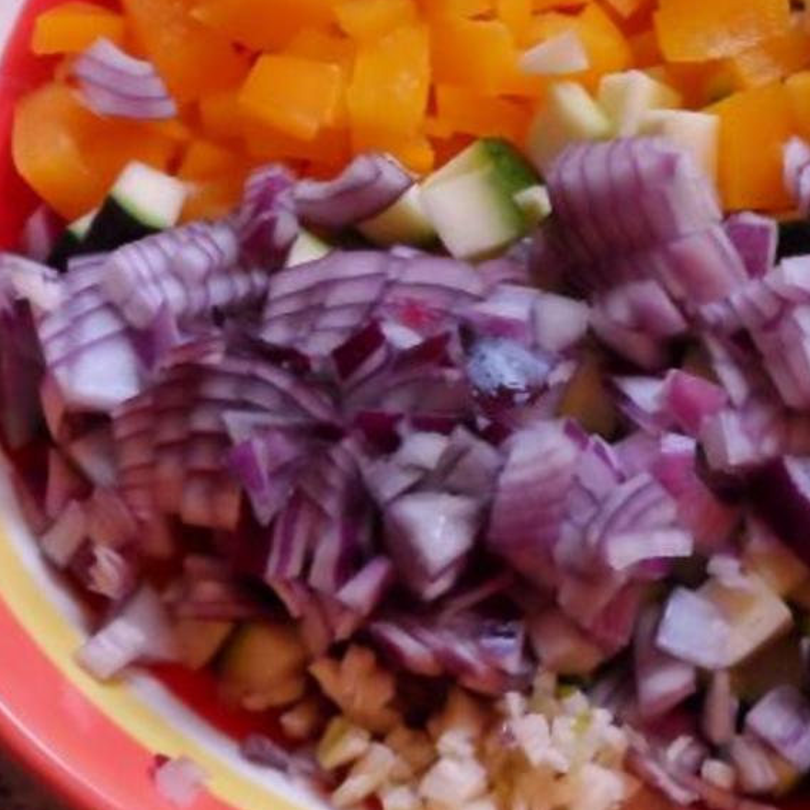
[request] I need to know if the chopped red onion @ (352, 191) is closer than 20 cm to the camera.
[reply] no
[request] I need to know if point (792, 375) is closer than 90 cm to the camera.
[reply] yes
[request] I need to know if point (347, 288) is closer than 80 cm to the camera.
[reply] yes
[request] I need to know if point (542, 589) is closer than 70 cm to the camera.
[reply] yes
